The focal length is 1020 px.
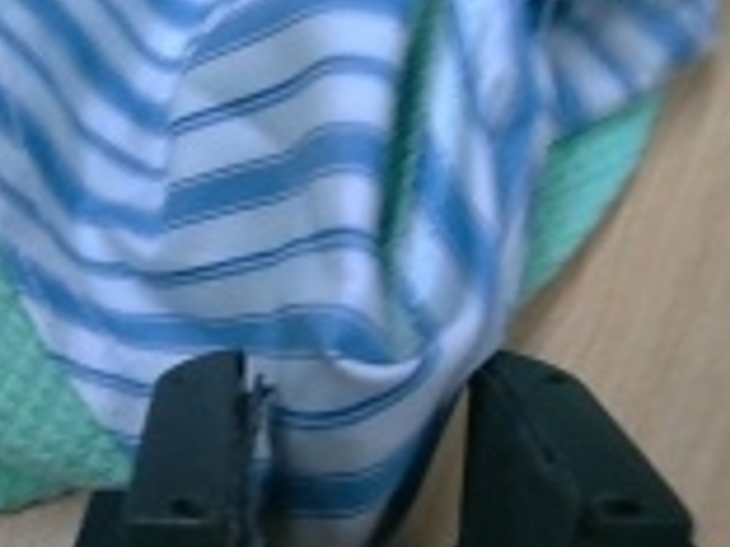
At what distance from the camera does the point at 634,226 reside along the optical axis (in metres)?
0.14

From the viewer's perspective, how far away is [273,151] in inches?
3.90

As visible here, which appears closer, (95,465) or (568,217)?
(95,465)

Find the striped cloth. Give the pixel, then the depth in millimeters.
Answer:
(292, 100), 99 millimeters

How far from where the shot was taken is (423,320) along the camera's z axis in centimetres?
9.2

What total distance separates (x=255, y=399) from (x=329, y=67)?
32 mm

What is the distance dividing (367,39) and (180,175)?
0.02 metres

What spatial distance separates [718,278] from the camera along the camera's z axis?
13.5cm

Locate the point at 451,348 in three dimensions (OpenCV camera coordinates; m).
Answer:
(0.007, 0.007, 0.092)

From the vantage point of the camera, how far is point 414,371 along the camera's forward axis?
9.0cm

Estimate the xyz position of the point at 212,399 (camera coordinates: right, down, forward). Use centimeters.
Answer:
(-1.3, 1.1, 8.6)

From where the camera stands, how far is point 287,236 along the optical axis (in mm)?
96

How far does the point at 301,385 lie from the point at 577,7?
54 millimetres

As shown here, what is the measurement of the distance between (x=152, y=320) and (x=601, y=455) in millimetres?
48

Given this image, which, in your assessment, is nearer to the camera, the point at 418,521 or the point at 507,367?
the point at 507,367

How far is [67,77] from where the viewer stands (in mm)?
108

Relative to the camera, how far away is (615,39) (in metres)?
0.12

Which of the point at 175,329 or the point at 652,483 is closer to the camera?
the point at 652,483
